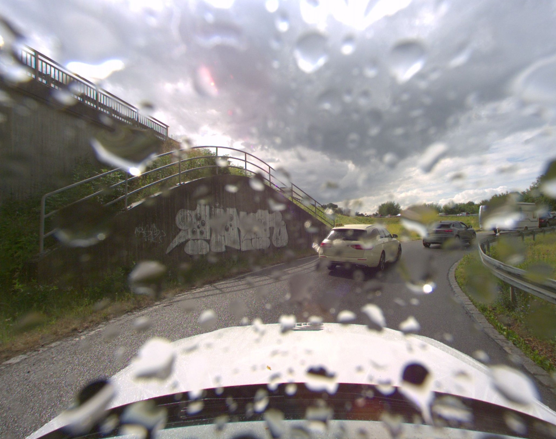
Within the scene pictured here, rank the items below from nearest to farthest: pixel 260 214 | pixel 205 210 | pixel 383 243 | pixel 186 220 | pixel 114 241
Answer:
1. pixel 114 241
2. pixel 383 243
3. pixel 186 220
4. pixel 205 210
5. pixel 260 214

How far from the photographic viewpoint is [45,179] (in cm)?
993

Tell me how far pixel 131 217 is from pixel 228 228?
4177mm

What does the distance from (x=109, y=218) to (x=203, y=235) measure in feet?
10.8

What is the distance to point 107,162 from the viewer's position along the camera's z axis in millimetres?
11784

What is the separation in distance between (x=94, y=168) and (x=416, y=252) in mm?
14029

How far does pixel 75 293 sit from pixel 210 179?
5783mm

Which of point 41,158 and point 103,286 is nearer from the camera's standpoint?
point 103,286

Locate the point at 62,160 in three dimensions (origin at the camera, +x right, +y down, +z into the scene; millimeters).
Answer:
(-8016, -2166, 10511)

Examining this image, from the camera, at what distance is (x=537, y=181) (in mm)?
62571

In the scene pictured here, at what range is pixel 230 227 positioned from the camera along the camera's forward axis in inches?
443

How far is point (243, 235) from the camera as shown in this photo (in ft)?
38.9

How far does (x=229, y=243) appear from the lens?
11124 mm

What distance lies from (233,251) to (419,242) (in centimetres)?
1306

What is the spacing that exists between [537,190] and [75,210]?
92.2 metres

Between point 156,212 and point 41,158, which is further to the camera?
point 41,158

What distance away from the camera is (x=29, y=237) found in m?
6.65

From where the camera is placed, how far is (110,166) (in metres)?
9.86

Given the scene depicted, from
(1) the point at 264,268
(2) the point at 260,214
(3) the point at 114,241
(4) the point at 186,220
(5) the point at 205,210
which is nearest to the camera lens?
(3) the point at 114,241

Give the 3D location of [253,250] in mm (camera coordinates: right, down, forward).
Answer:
(-1088, 1442, 12299)

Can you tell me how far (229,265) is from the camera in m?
9.60

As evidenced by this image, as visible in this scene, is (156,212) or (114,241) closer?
(114,241)

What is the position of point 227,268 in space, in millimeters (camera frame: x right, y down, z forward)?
(-1671, 1638, 8890)
